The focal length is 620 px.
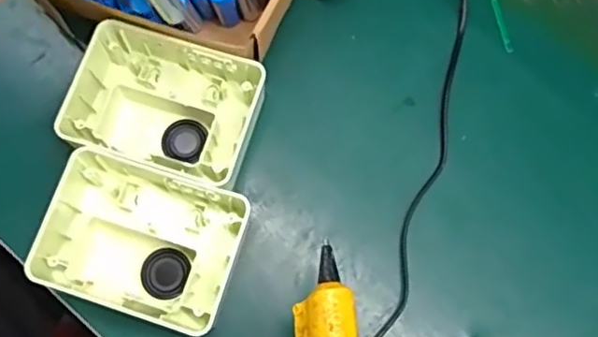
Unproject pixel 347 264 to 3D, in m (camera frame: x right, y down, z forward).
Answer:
(0.038, 0.076, 0.496)

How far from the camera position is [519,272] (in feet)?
1.646

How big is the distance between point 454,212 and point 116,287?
0.276 m

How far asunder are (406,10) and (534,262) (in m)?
0.237

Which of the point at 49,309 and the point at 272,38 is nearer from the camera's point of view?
the point at 272,38

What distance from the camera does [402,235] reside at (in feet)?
1.637

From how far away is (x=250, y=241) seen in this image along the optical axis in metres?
0.499

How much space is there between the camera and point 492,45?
21.31 inches

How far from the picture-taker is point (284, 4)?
53.8 cm

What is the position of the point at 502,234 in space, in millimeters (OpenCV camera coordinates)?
(164, 53, 508)

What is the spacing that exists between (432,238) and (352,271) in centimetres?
6.9

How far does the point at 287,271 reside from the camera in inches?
19.35

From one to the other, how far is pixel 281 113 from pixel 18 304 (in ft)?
1.034

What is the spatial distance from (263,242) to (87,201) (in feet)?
0.477

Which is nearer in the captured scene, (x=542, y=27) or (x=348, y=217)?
(x=348, y=217)

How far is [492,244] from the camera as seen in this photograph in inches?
19.87

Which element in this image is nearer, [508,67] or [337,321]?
[337,321]

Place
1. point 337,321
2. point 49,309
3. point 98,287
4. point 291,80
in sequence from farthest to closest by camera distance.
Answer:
1. point 49,309
2. point 291,80
3. point 98,287
4. point 337,321

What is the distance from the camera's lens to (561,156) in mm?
525

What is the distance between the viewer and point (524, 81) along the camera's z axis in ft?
1.762

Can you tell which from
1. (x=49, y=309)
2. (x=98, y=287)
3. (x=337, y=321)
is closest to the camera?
(x=337, y=321)

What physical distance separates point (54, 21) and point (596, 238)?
49.7cm

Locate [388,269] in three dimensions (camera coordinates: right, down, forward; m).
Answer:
(0.070, 0.079, 0.493)
